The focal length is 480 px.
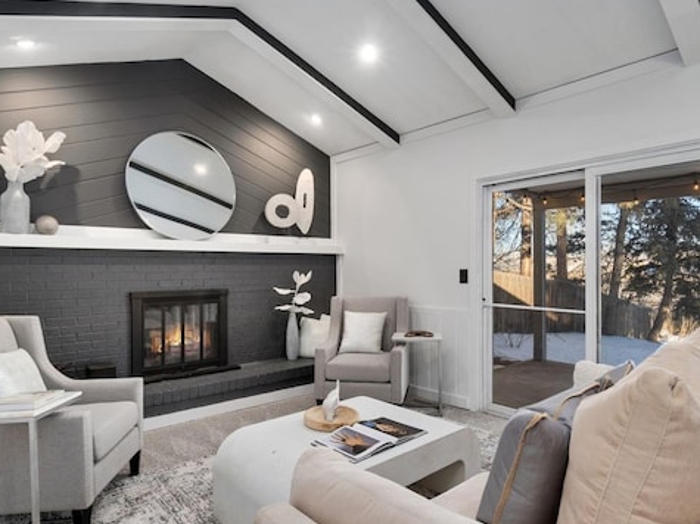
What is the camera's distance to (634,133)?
3104 millimetres

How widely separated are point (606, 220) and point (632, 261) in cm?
33

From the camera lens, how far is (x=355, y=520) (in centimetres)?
100

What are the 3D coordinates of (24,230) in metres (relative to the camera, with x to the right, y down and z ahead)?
(-2.26, -0.22, 3.26)

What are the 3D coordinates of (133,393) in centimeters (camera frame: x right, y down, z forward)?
(-122, 74, 266)

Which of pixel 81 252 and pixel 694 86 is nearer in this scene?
pixel 694 86

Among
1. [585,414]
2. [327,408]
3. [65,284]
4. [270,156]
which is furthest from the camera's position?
[270,156]

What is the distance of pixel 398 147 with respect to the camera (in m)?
4.56

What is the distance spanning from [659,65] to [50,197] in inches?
166

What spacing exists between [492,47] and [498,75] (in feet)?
0.98

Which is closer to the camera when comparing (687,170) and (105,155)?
(687,170)

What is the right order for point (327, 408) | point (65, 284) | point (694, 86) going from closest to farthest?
point (327, 408) < point (694, 86) < point (65, 284)

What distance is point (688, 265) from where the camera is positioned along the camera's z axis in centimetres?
297

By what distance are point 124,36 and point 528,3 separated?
2743mm

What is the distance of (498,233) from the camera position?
3.98m

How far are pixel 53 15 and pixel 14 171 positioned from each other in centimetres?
109

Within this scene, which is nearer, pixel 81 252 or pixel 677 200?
pixel 677 200

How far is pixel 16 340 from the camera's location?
8.66 ft

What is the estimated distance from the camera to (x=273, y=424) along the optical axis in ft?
7.62

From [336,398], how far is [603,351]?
2.08m

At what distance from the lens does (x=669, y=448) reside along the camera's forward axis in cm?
87

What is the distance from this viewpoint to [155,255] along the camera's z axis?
4027mm

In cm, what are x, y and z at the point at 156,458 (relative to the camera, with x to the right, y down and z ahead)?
(-120, 122, 293)
